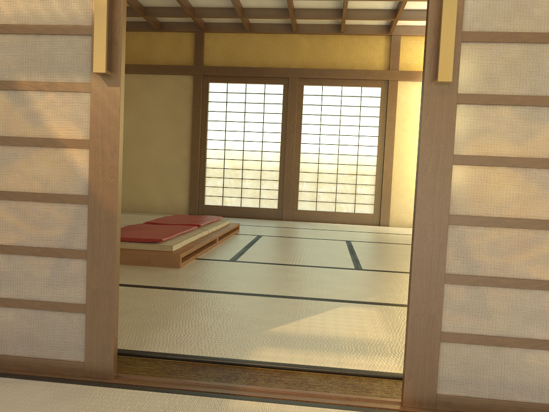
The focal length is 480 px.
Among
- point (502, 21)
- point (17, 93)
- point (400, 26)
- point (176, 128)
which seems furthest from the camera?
point (176, 128)

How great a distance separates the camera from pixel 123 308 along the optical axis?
7.78 ft

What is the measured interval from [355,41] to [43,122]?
6459mm

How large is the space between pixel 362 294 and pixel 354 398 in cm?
141

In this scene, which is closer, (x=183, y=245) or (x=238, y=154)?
(x=183, y=245)

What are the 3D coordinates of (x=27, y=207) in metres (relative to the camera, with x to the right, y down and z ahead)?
(-0.82, 0.00, 1.57)

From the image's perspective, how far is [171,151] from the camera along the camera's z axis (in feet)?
25.2

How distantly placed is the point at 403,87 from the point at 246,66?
245 centimetres

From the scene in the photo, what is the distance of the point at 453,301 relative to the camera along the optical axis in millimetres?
1449

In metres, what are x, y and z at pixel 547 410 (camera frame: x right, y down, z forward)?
(0.82, 0.61, 1.43)

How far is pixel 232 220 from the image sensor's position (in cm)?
714

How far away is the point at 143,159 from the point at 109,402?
666 cm

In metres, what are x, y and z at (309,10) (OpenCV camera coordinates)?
(0.48, -2.71, 6.60)

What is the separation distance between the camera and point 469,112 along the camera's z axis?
1.41m

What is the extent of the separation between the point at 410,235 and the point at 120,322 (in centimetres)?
480

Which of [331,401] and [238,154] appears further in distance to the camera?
[238,154]

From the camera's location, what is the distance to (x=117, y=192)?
1528mm

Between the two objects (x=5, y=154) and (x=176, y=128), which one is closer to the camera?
(x=5, y=154)

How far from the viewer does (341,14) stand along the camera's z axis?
21.5 feet

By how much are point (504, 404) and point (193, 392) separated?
952mm

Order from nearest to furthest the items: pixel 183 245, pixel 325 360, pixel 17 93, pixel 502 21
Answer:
pixel 502 21 → pixel 17 93 → pixel 325 360 → pixel 183 245

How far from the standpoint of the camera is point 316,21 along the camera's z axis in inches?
280

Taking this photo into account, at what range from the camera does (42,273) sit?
1582mm
